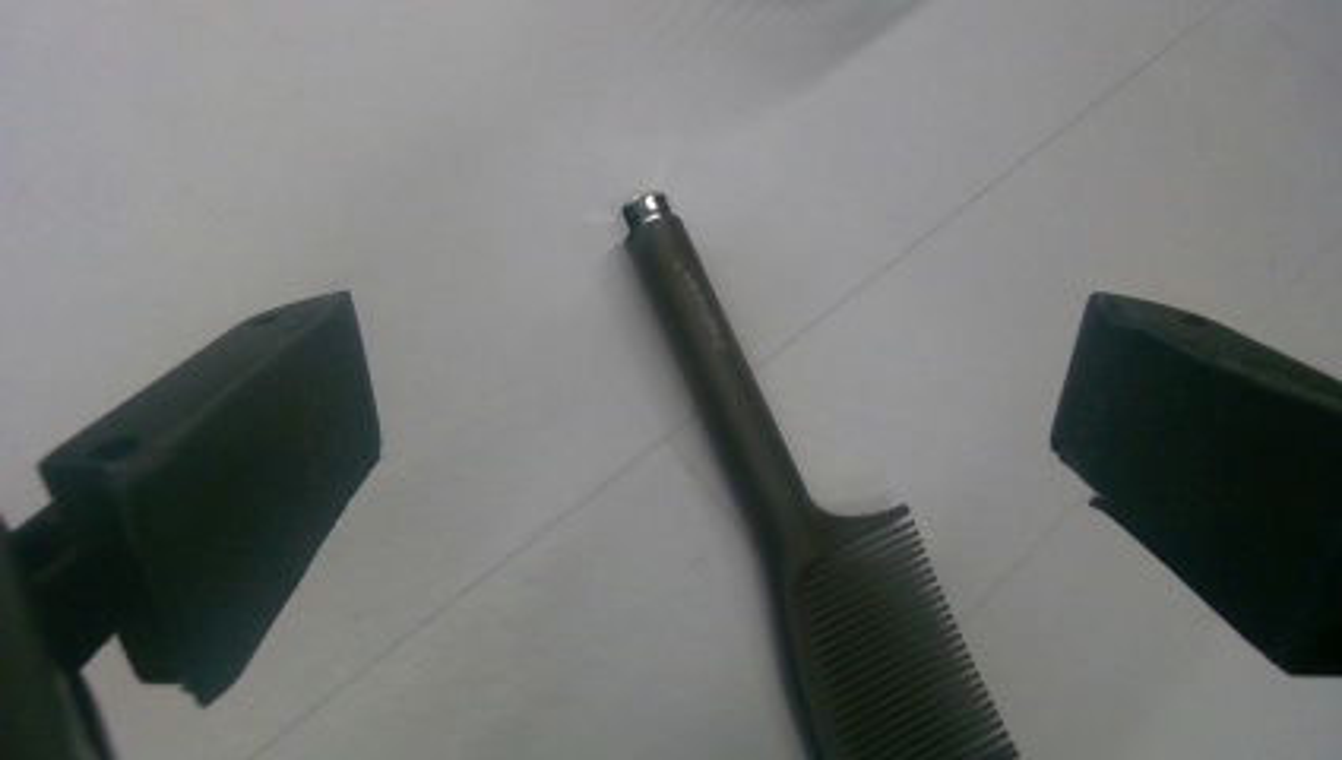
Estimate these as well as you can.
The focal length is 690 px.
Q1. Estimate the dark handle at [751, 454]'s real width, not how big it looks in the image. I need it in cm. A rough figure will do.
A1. 2 cm

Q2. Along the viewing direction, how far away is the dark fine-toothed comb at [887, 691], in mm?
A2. 183 mm

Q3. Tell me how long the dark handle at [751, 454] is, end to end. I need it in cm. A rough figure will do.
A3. 11 cm

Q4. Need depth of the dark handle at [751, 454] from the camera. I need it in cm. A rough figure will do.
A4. 19 cm

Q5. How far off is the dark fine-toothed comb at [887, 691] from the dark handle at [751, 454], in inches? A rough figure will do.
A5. 3 in

